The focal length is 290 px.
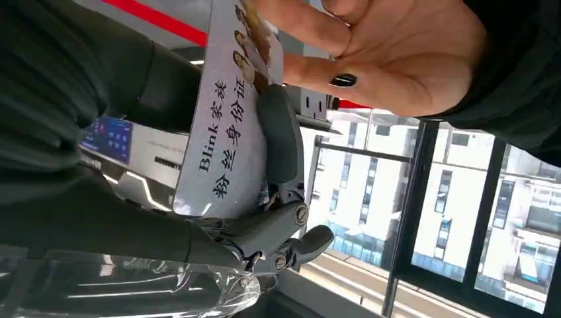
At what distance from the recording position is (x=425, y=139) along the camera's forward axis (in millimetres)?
3180

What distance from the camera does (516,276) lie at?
2.656 metres

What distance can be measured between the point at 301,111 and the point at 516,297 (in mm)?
2929

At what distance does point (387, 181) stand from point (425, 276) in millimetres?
1149

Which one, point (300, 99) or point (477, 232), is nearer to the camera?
point (300, 99)

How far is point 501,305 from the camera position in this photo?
261.5 centimetres

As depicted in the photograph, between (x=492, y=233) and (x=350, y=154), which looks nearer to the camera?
(x=492, y=233)

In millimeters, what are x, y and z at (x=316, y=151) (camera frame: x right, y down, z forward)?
(514, -131, 4159)

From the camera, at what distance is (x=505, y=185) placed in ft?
9.287

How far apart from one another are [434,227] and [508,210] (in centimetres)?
69.2

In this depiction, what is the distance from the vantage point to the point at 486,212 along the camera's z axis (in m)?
2.836

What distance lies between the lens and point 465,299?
109.02 inches

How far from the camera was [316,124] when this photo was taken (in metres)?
1.280

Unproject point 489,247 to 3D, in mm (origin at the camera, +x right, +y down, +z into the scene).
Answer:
(2067, 855, 2803)

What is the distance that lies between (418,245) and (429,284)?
40.1cm

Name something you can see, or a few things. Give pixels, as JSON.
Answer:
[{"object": "ID card", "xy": [227, 141]}]

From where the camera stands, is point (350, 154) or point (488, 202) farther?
point (350, 154)

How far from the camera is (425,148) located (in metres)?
3.180
